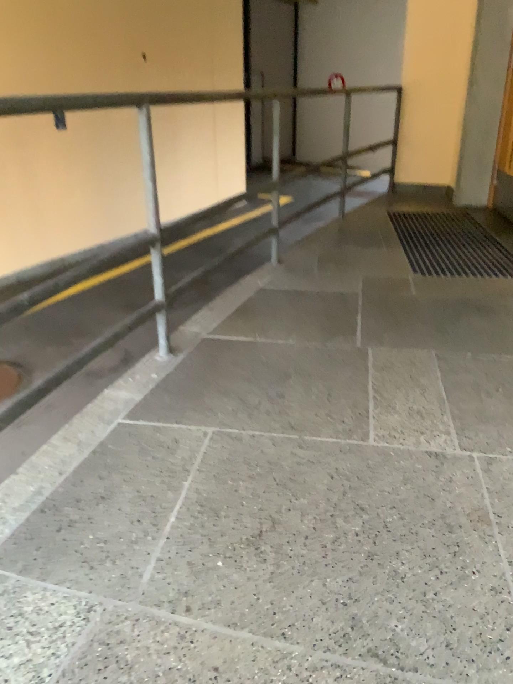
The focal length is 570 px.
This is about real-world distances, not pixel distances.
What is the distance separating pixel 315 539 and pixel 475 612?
36 cm

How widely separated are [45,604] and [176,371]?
3.35 ft

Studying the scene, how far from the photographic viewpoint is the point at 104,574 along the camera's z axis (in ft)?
4.00

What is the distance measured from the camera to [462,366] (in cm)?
211

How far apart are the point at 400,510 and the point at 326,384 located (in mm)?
647

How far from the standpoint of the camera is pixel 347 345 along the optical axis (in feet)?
7.50

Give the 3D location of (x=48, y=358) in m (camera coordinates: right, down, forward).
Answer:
(-1.61, 0.18, 4.46)

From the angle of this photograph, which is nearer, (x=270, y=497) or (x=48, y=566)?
(x=48, y=566)

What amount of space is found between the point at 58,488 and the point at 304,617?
729mm

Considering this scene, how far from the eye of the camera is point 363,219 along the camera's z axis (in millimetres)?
4207

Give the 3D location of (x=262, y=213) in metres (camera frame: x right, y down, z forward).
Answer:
(0.03, -0.63, 2.99)

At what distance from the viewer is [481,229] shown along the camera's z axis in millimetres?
4090

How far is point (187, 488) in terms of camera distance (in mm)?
1484

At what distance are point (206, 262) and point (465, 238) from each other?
220 cm

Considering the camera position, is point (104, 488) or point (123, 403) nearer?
point (104, 488)

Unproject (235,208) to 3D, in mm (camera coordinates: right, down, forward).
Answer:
(-94, -588, 2670)

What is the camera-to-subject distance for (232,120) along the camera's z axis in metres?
2.48

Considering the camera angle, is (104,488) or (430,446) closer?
(104,488)

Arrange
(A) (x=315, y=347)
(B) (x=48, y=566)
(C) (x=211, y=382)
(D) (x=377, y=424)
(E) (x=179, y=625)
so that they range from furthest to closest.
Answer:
(A) (x=315, y=347) → (C) (x=211, y=382) → (D) (x=377, y=424) → (B) (x=48, y=566) → (E) (x=179, y=625)

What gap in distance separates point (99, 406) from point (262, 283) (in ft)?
4.46

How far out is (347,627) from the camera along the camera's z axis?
1092 mm

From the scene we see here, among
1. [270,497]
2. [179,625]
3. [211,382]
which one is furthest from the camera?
[211,382]

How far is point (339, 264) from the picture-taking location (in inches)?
132
